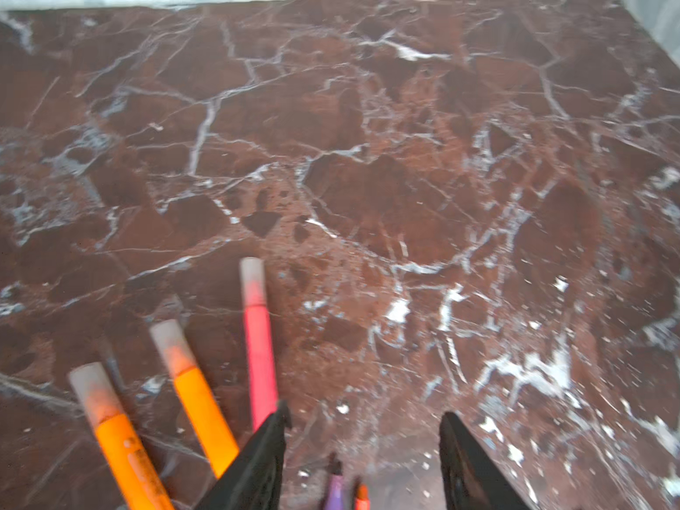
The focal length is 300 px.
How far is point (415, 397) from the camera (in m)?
0.21
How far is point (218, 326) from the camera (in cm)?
20.8
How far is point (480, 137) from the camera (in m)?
0.32
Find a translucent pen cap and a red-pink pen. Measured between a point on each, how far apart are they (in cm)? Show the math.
Translucent pen cap: at (88, 378), depth ~ 17.5 cm
Red-pink pen: at (257, 321), depth ~ 20.1 cm
Gap across the image ~ 9.5 cm
Depth gap = 20.1 - 17.5 = 2.6 cm
Distance = sqrt(gap across the image**2 + depth gap**2) = sqrt(9.5**2 + 2.6**2) = 9.8 cm
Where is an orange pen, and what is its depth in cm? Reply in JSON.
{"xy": [138, 480], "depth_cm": 16.2}
